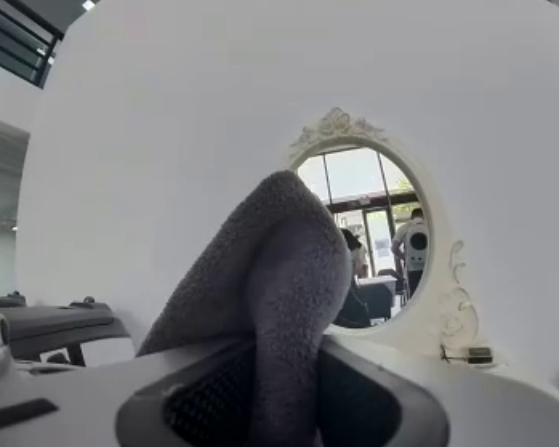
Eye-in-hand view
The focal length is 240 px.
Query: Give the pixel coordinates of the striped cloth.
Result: No striped cloth visible.
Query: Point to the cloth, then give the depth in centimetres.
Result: (273, 290), 9.4 cm
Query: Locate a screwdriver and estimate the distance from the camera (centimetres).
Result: Not in frame.
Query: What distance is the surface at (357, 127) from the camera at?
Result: 66.9 cm.
